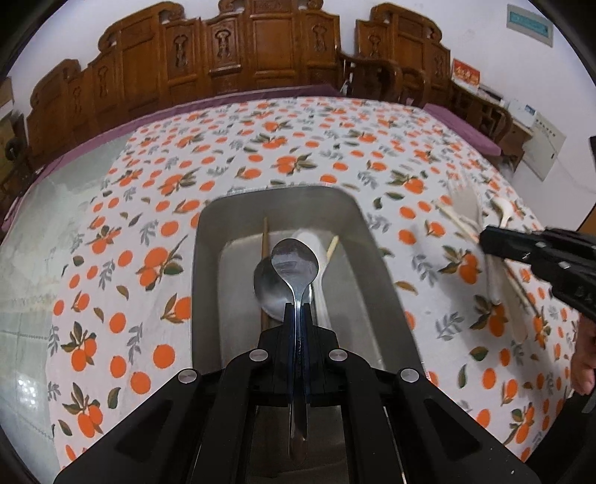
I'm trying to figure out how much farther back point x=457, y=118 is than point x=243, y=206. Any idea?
roughly 72.1 cm
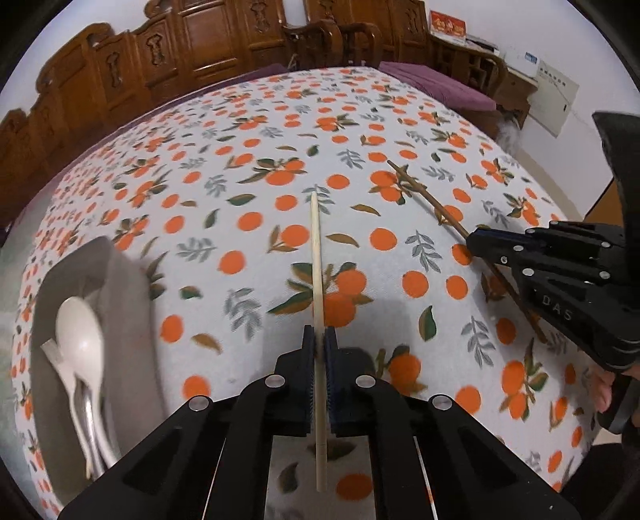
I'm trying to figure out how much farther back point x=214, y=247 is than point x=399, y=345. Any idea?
roughly 4.1 cm
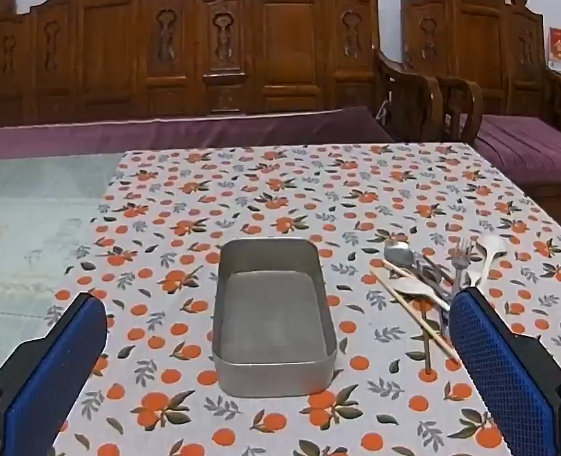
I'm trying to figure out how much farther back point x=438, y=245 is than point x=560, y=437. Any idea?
roughly 57.1 cm
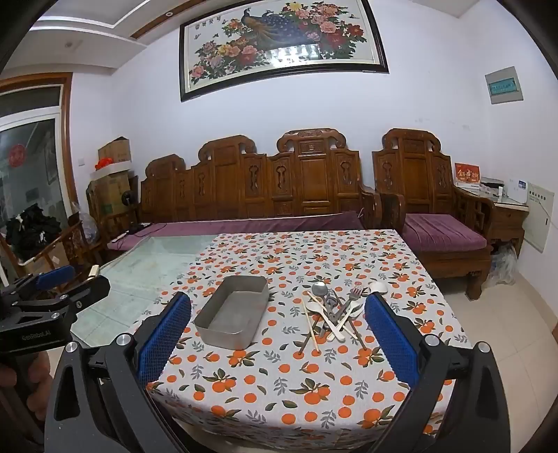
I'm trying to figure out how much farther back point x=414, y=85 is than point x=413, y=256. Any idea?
roughly 49.0 cm
